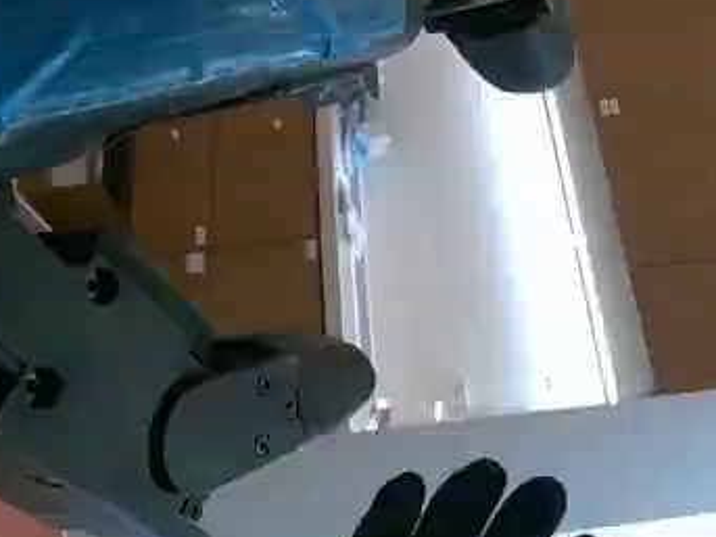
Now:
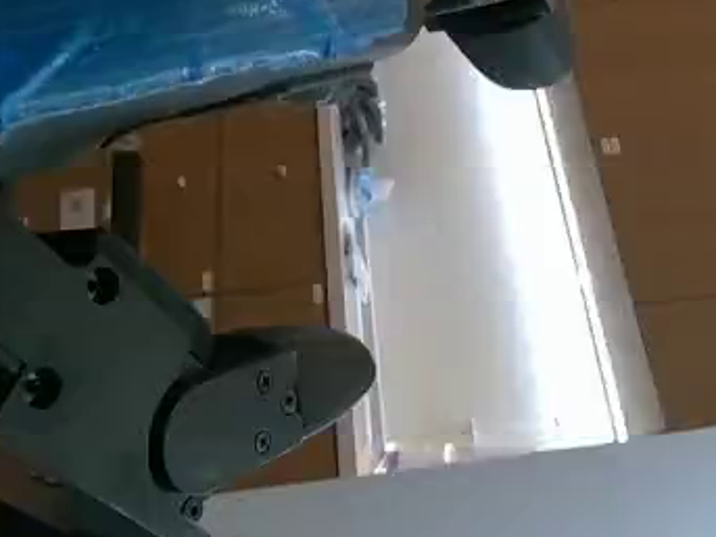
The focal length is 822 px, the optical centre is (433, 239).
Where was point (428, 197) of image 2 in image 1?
[425, 155]
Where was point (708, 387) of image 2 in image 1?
[700, 350]
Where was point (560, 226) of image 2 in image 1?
[556, 187]
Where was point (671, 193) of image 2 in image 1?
[669, 155]
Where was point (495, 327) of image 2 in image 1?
[489, 286]
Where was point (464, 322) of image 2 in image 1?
[458, 281]
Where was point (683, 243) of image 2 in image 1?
[680, 206]
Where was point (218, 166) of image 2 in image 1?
[212, 118]
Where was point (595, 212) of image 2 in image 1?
[593, 173]
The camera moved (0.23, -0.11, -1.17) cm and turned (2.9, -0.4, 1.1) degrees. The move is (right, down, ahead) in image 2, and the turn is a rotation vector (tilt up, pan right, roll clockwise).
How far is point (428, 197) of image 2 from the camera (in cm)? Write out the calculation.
Match in image 1: (425, 155)
Lens distortion: small
Corrected for the turn = (425, 155) rotated by (-2.9, 0.4, -1.1) degrees = (430, 197)
Parallax in x = 430 − 428 = 2 px, too small to triangulate
Depth ≈ 245.4 cm
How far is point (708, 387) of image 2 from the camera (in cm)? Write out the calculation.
Match in image 1: (700, 350)
Lens distortion: small
Corrected for the turn = (700, 350) rotated by (-2.9, 0.4, -1.1) degrees = (711, 388)
Parallax in x = 711 − 708 = 3 px, too small to triangulate
Depth ≈ 171.5 cm
